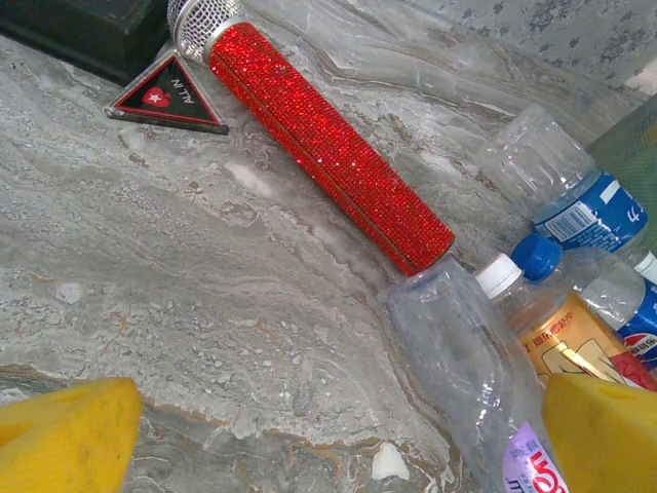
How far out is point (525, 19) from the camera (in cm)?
46.0

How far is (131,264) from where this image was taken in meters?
0.202

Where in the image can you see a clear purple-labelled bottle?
(462,370)

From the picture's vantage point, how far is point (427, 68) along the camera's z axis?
0.371 metres

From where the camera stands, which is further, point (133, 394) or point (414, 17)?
point (414, 17)

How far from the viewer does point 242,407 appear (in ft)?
0.636

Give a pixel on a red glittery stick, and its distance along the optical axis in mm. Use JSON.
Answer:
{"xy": [329, 154], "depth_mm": 238}

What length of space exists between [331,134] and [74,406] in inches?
7.69

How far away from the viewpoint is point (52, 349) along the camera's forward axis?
0.175m

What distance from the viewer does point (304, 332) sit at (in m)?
0.221

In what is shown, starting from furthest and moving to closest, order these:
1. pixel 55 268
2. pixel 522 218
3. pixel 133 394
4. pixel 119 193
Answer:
pixel 522 218 > pixel 119 193 > pixel 55 268 > pixel 133 394

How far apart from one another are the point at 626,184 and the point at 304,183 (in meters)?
0.260

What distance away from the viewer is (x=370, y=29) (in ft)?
1.194

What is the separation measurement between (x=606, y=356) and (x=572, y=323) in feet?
0.079

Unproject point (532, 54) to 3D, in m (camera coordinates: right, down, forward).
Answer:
(0.237, -0.229, 0.476)

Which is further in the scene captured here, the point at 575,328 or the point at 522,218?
the point at 522,218

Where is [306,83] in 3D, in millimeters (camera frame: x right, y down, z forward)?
(-17, -100, 245)

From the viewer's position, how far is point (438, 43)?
398mm

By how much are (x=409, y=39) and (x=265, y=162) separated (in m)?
0.221
